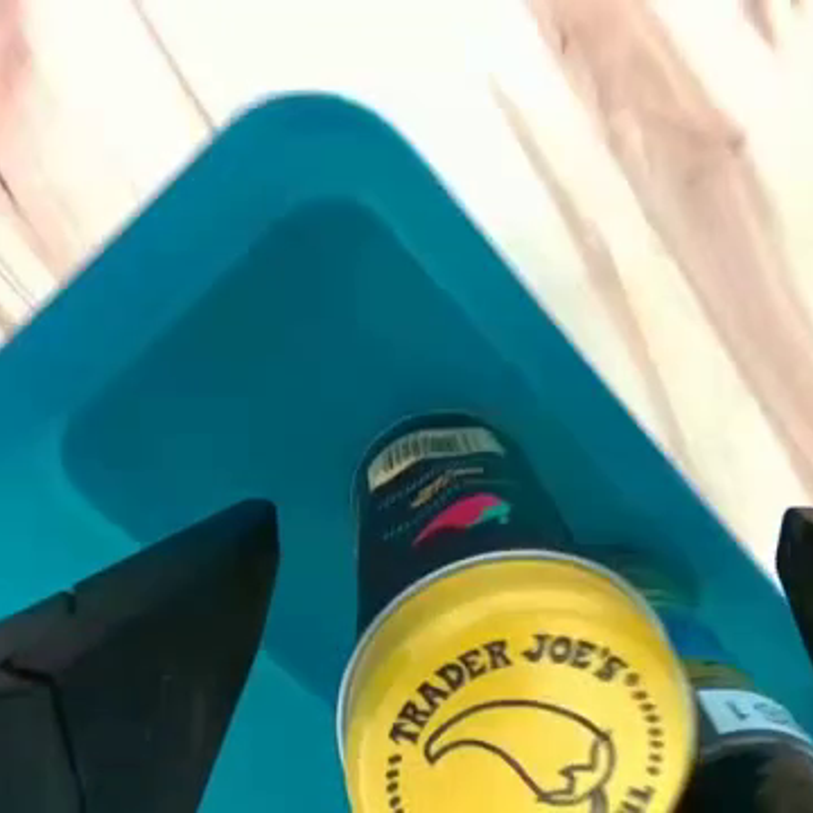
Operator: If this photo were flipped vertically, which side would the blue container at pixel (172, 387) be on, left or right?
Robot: left
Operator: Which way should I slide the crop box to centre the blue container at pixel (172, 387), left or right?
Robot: left
